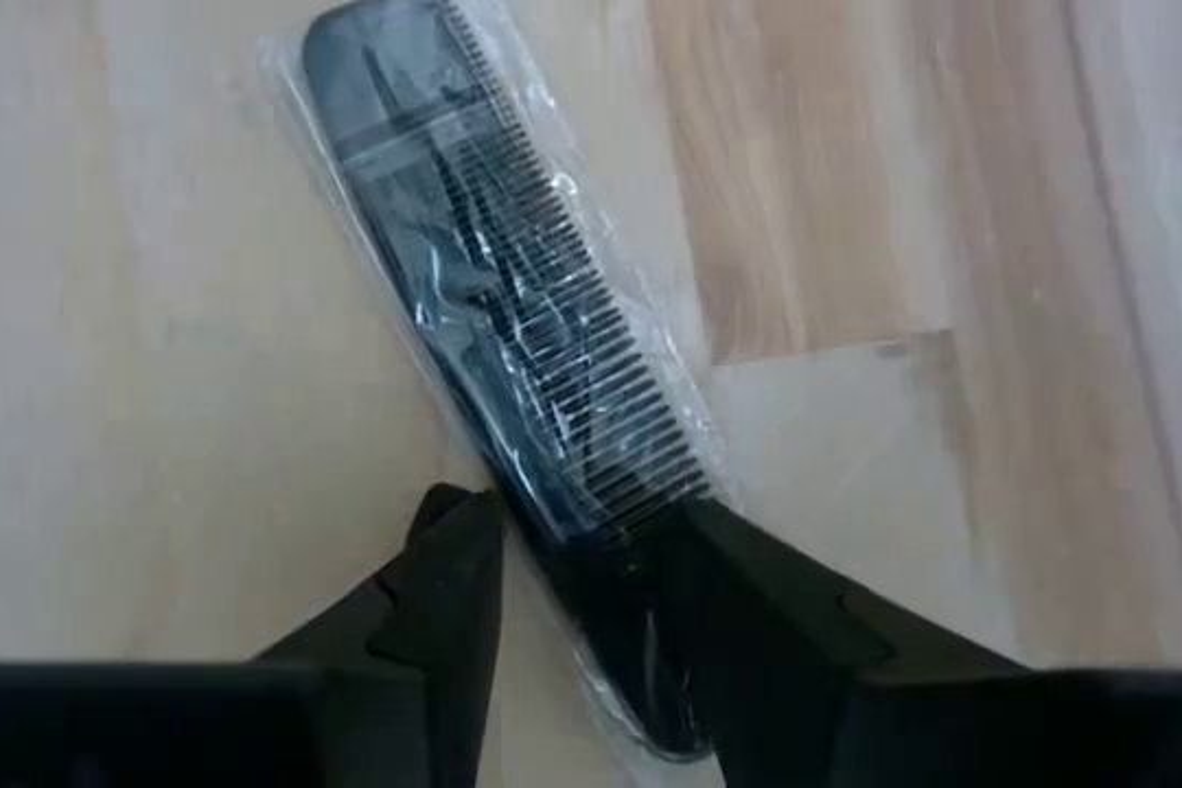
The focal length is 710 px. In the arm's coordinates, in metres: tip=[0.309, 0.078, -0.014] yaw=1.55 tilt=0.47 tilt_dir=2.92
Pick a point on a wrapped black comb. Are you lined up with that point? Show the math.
Wrapped black comb: at (519, 360)
Going straight down, the gripper lands at: (587, 518)
Error right in the image ≈ -0.011 m
Error up in the image ≈ 0.024 m
Image right, in the arm's axes = (cos(yaw), sin(yaw)) = (cos(1.55), sin(1.55)) = (0.021, 1.000)
Image up, in the arm's axes = (-sin(yaw), cos(yaw)) = (-1.000, 0.021)
Move = error right × image right + error up × image up = -0.011 × (0.021, 1.000) + 0.024 × (-1.000, 0.021) = (-0.024, -0.010) m
Target = tip + move = (0.309, 0.078) + (-0.024, -0.010) = (0.285, 0.068) m
Distance to move = √((-0.024)² + (-0.010)²) = 0.026 m
Lined up (within 0.02 m)? 0.026 ≥ 0.02, so no
